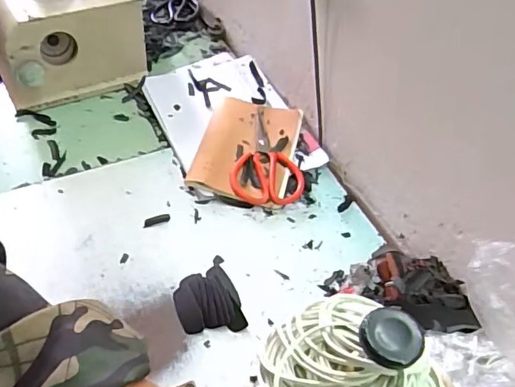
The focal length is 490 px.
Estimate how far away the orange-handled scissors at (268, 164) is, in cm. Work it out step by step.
Opposite edges: (262, 106), (262, 207)
True size across the line of sight ≈ 15.4 cm
Size in pixels = 207 - 106 = 101 px
Distance from the camera = focal length · true size / size in pixels = 490 · 15.4 / 101 = 74.7 cm
